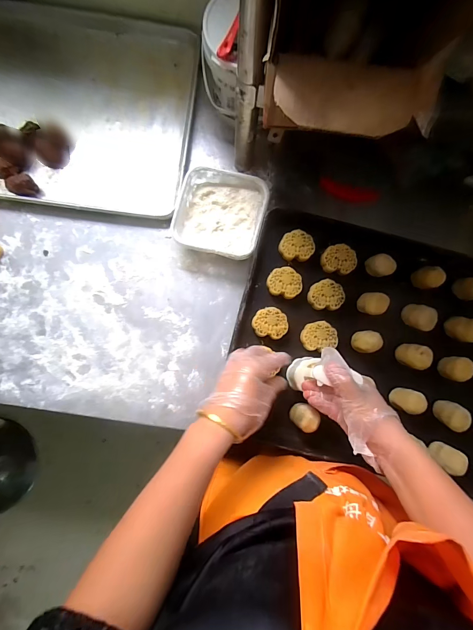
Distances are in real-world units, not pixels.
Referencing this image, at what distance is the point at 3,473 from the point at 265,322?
132.2cm

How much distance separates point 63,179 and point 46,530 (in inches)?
56.36

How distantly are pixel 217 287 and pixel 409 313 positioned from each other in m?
0.348

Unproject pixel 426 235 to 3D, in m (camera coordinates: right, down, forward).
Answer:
(0.410, -0.172, 0.705)

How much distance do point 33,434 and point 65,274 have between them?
44.89 inches

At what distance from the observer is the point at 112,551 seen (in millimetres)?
328

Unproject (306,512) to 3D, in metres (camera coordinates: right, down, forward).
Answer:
(0.065, 0.185, 0.307)

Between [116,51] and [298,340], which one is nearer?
[298,340]

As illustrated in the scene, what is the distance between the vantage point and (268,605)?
0.209m

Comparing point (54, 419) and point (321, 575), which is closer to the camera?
point (321, 575)

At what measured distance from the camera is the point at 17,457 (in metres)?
1.295

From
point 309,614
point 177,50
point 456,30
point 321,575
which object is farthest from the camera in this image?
point 177,50

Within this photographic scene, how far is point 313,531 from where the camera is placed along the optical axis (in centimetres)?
28.3

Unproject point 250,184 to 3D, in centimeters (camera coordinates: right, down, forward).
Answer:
(2.6, -24.5, 61.6)

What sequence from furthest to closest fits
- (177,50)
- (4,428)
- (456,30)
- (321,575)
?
(4,428)
(177,50)
(456,30)
(321,575)

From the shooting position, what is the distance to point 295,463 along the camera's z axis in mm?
497

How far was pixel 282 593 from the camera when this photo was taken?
216 mm

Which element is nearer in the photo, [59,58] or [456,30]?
[456,30]

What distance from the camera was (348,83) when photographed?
1.120 ft

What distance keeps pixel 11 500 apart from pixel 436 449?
156.3 centimetres

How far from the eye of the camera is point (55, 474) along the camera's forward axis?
1.422m

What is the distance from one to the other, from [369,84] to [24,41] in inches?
29.41

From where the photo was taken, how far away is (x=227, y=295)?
0.634 meters
